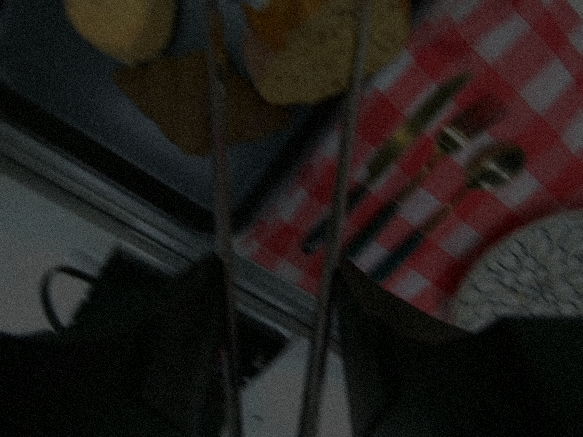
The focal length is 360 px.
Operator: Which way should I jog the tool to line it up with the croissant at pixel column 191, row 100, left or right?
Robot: Left.
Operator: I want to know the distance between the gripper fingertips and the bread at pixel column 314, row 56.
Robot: 14.3cm.
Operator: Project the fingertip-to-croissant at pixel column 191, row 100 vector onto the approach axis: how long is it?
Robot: 12.0cm.
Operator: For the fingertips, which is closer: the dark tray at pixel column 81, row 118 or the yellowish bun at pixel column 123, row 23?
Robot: The yellowish bun.
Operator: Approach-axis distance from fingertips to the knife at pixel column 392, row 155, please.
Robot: 14.5cm.
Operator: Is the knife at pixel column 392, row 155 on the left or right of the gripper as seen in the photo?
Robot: Right.
